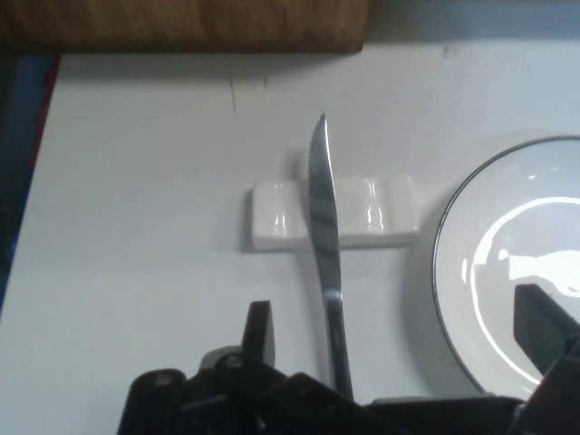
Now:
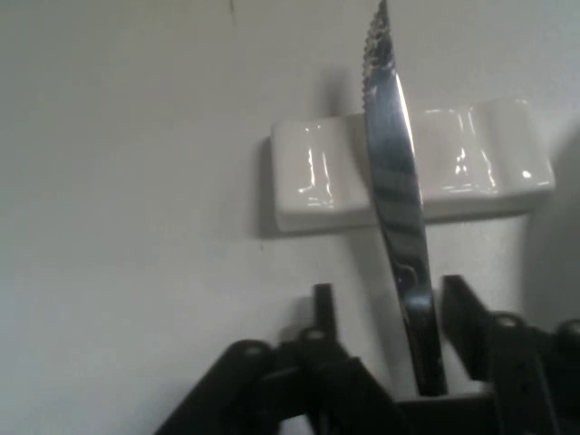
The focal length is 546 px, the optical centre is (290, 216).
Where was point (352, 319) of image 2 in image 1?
[295, 305]
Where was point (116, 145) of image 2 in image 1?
[155, 188]
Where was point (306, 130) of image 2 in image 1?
[275, 187]
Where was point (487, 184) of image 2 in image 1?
[379, 227]
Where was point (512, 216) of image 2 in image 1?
[398, 248]
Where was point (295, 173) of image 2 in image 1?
[265, 214]
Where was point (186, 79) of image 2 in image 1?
[201, 148]
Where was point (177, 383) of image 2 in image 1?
[184, 338]
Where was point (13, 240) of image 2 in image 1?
[87, 245]
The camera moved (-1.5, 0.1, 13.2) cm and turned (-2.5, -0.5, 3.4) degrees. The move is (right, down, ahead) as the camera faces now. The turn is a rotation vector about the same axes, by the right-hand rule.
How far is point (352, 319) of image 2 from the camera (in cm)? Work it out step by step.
Match in image 1: (295, 305)
Lens distortion: small
With the camera's turn undone = (295, 305) rotated by (2.5, 0.5, -3.4) degrees = (304, 280)
Shift in x = 304 - 352 = -48 px
Pixels from centre = 304 - 290 = 14 px
Depth = (focal length * move right - pixels from centre * move ahead) / shift = (546 * (-1.5) - 14 * 13.2) / (-48) = (-819 - 184.8) / (-48) = -1003.8 / (-48) = 20.9 cm
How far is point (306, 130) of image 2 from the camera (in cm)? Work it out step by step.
Match in image 1: (275, 187)
Lens distortion: small
With the camera's turn undone = (275, 187) rotated by (2.5, 0.5, -3.4) degrees = (277, 164)
Shift in y = 164 - 130 = 34 px
Pixels from centre = 164 - 216 = -52 px
Depth = (focal length * move down - pixels from centre * move ahead) / shift = (546 * 0.1 - (-52) * 13.2) / 34 = (54.6 - (-686.4)) / 34 = 741 / 34 = 21.8 cm
